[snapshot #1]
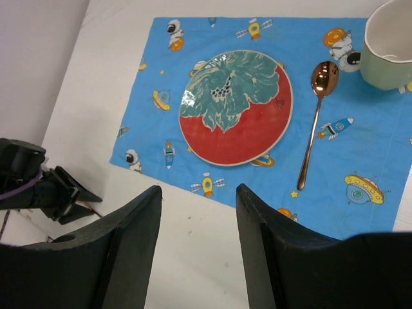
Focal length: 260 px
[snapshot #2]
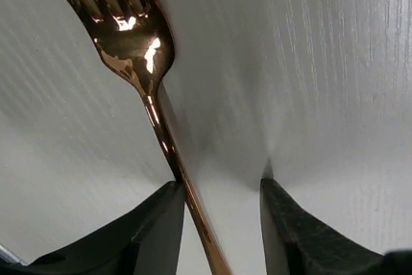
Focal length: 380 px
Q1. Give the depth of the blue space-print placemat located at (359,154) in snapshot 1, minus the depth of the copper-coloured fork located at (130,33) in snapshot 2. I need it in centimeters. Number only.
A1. 27.2

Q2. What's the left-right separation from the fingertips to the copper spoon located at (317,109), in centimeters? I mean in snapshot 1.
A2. right by 18.5

